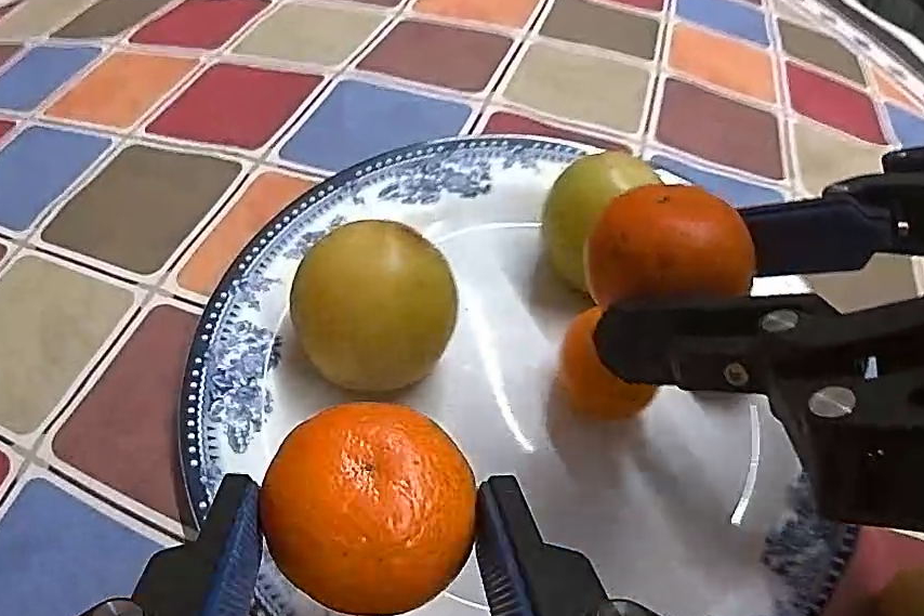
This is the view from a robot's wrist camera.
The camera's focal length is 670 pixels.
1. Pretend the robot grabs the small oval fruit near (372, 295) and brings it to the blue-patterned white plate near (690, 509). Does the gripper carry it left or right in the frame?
right
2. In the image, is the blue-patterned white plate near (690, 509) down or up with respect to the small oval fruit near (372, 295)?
down
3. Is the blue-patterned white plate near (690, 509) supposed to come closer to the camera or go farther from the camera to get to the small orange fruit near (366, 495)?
closer
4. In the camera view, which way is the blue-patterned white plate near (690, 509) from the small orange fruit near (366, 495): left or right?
right
